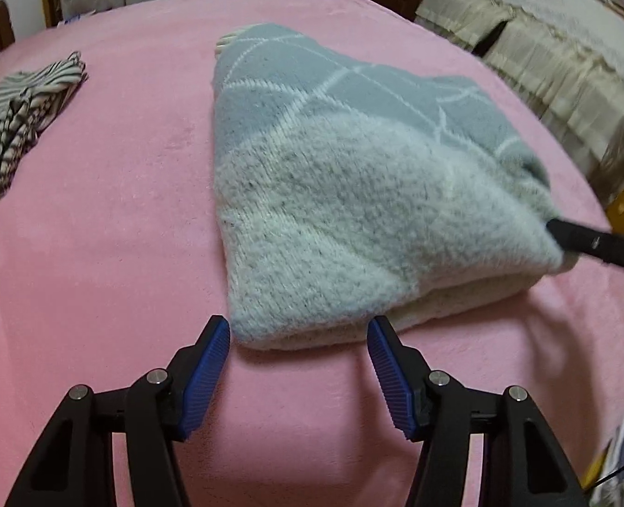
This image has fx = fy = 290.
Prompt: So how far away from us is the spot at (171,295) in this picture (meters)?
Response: 0.137 m from the camera.

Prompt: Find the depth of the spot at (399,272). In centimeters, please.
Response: Estimated at 11.6 cm.

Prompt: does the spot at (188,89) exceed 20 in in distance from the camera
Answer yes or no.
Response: No.

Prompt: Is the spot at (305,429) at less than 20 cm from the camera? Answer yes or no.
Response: Yes.

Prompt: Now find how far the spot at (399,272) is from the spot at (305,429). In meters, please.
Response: Looks like 0.082 m.

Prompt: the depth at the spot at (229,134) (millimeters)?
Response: Roughly 135 mm.

